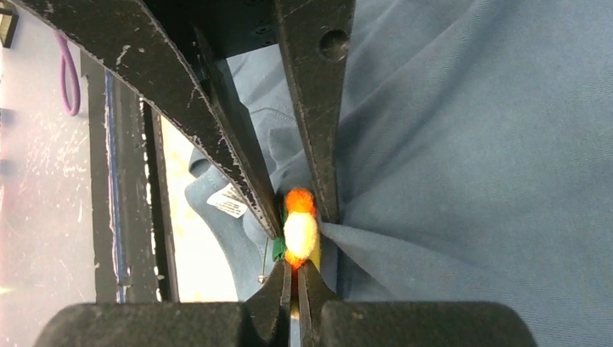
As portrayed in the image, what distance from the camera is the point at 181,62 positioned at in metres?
0.091

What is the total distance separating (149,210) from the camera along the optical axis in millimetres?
331

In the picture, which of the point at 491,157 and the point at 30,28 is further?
the point at 30,28

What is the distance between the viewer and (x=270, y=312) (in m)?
0.085

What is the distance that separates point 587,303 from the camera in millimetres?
132

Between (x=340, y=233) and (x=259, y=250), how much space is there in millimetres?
84

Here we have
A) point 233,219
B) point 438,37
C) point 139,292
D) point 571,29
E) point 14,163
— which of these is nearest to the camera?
point 571,29

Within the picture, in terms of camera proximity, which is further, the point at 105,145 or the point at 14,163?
the point at 14,163

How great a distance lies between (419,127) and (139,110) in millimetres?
287

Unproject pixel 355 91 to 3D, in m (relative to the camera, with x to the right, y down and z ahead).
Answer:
(0.027, -0.045, 0.203)

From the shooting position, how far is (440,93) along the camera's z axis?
0.172 metres

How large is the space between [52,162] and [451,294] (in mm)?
534

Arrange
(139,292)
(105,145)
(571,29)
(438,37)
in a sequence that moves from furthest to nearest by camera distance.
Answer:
(105,145)
(139,292)
(438,37)
(571,29)

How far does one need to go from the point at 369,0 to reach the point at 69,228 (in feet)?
1.401

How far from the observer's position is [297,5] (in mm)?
83

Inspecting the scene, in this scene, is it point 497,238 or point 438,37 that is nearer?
point 497,238

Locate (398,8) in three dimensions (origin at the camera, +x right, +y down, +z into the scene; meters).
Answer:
(0.048, -0.086, 0.191)

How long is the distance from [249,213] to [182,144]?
0.117 meters

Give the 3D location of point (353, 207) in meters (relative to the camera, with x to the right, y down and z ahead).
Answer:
(0.024, 0.018, 0.192)

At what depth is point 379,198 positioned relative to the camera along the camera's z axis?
18.6 centimetres

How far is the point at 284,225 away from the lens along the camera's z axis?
5.93 inches

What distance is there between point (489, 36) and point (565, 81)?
0.037 m

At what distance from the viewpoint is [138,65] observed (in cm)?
8.8
